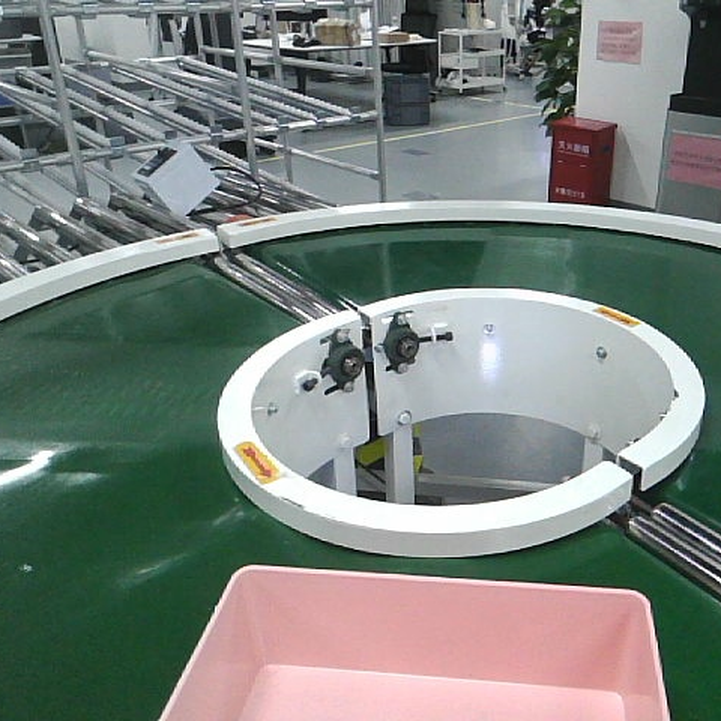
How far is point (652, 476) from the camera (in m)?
0.822
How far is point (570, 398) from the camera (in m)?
1.263
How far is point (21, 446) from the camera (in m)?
0.914
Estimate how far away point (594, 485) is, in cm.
78.1
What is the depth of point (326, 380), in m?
1.129
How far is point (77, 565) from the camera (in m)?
0.742
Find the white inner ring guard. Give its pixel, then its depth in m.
(606, 376), 1.191 m
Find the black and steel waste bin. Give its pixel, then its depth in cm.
(714, 144), 318.2 cm
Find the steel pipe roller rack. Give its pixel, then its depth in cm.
(74, 111), 202.9 cm
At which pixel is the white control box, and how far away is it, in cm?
(177, 174), 191.3 cm
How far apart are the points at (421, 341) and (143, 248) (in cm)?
64.9
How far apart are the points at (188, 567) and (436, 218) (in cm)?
112.4
